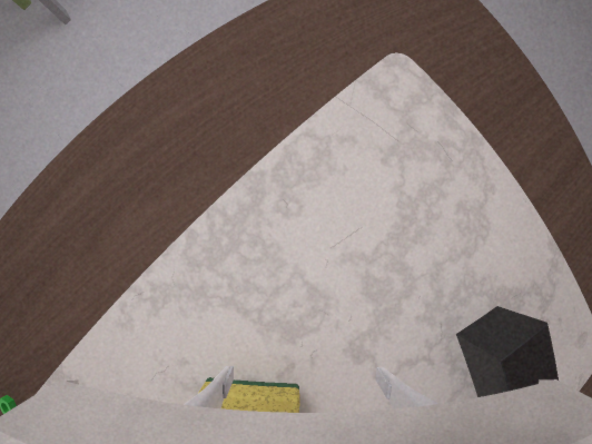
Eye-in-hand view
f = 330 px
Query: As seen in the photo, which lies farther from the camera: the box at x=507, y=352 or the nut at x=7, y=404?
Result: nut
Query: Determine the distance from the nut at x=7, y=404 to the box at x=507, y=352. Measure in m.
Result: 0.416
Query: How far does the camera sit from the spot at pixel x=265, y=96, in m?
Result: 0.217
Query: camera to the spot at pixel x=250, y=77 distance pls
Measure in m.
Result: 0.218
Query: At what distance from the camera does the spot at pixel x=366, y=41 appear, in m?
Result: 0.220
